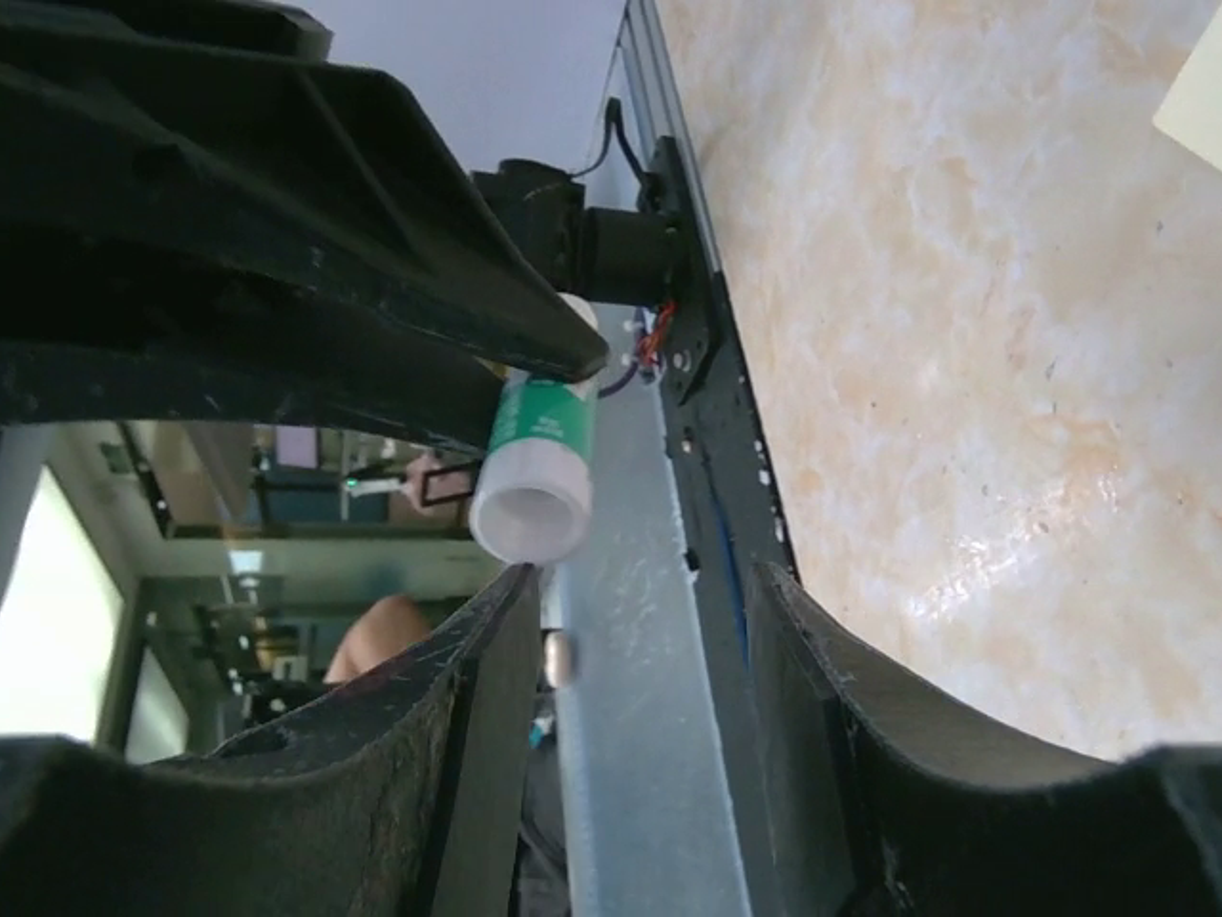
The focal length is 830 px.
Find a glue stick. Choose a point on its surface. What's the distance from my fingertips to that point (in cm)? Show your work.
Where the fingertips would meet: at (644, 578), depth ≈ 14.9 cm
Glue stick: at (533, 486), depth ≈ 13.6 cm
Forward = object depth - fingertip depth = 13.6 - 14.9 = -1.3 cm
Right of the fingertips ≈ -1.8 cm
Down from the fingertips ≈ -1.7 cm
Distance = √(forward² + right² + down²) = √((-1.3)² + (-1.8)² + (-1.7)²) = 2.8 cm
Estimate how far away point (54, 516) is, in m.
3.80
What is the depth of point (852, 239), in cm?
35.8
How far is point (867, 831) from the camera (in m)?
0.07
